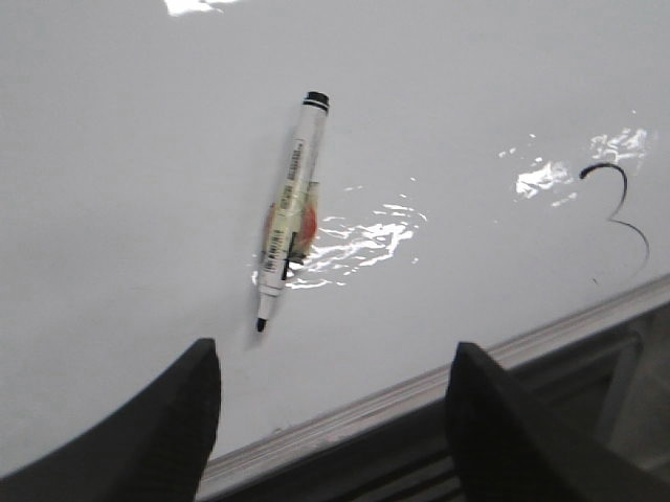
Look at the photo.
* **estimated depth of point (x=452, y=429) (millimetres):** 110
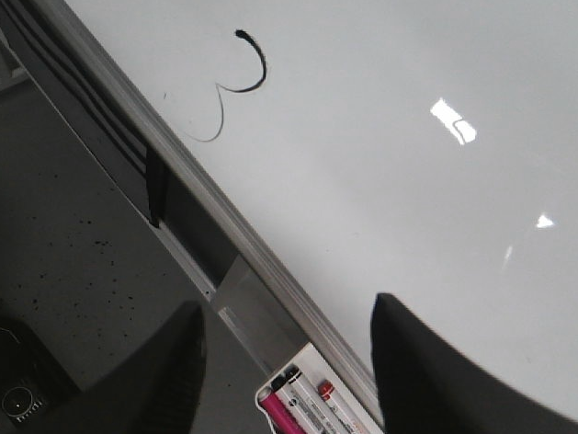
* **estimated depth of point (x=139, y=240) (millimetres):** 1109
